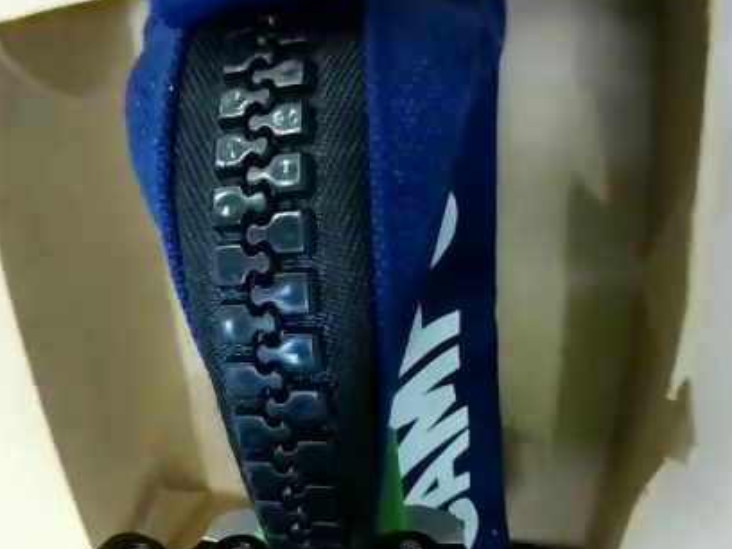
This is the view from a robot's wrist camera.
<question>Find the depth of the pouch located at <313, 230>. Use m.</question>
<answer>0.083 m.</answer>
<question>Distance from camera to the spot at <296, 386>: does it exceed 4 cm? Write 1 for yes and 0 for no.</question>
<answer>1</answer>
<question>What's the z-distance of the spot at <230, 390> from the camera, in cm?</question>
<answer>8.9 cm.</answer>
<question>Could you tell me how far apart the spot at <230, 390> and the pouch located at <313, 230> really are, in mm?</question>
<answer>26 mm.</answer>
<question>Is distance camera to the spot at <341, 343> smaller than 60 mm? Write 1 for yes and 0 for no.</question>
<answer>0</answer>
